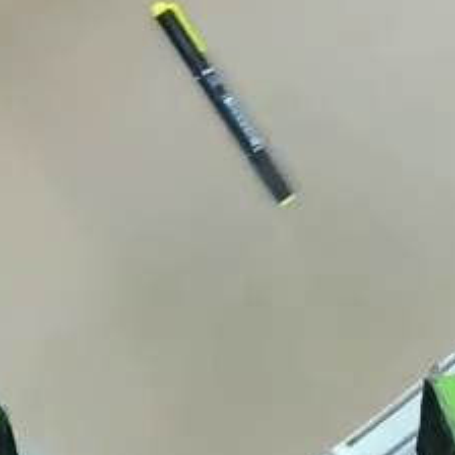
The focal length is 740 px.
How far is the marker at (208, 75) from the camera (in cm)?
41.8
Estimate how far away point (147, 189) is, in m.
0.426
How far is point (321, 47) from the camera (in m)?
0.403
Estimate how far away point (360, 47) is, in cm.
39.9
